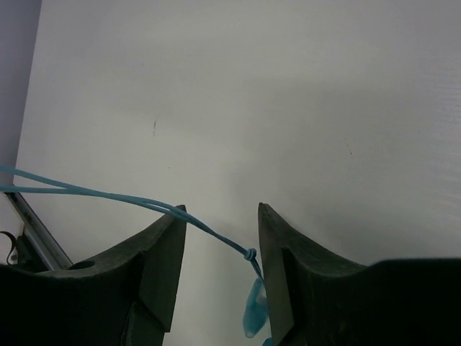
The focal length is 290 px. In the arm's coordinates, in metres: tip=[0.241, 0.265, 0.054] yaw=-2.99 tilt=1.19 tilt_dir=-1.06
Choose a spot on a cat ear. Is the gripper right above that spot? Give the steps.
Cat ear: pixel (256, 313)
Where the gripper would land: (256, 213)
Error right in the picture ≈ -0.004 m
Error up in the picture ≈ -0.057 m
Picture right, in the arm's axes = (cos(yaw), sin(yaw)) = (cos(-2.99), sin(-2.99)) = (-0.989, -0.151)
Picture up, in the arm's axes = (-sin(yaw), cos(yaw)) = (0.151, -0.989)
Move = error right × picture right + error up × picture up = -0.004 × (-0.989, -0.151) + (-0.057) × (0.151, -0.989) = (-0.005, 0.057) m
New position = tip + move = (0.241, 0.265) + (-0.005, 0.057) = (0.236, 0.322) m
Distance to move = √((-0.005)² + 0.057²) = 0.057 m
Lined up (within 0.02 m)? 0.057 ≥ 0.02, so no
